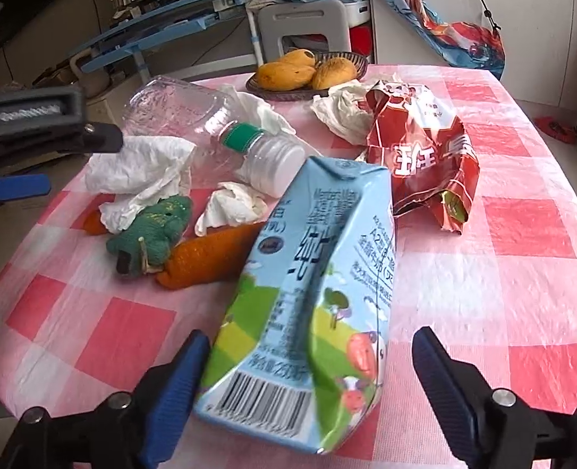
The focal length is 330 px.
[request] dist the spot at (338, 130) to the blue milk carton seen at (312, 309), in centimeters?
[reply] My estimate is 19 centimeters.
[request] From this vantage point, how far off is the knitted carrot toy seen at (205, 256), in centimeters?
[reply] Depth: 18 centimeters.
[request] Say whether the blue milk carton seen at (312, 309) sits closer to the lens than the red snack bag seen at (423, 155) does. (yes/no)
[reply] yes
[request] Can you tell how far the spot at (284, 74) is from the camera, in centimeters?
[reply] 34 centimeters from the camera.
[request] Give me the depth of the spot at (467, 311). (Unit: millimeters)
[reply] Estimated at 135 millimeters.
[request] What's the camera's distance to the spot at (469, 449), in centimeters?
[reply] I'd estimate 6 centimeters.
